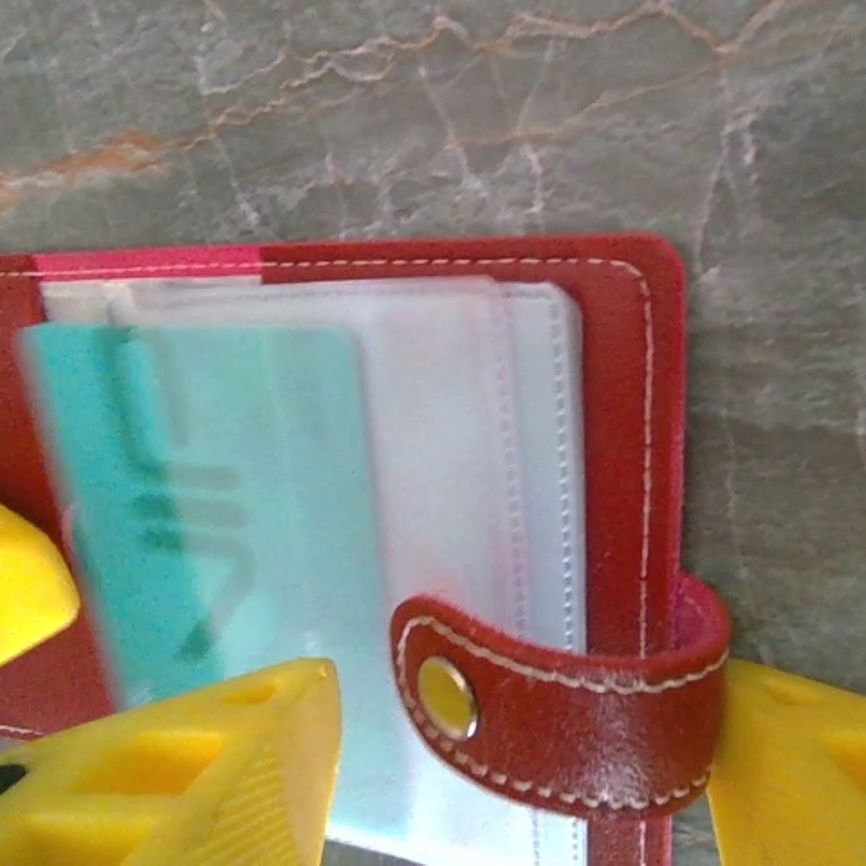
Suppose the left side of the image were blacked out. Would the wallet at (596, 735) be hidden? no
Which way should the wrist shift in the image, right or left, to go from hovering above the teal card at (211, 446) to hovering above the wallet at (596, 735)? right
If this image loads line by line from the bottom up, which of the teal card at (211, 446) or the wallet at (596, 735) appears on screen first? the wallet
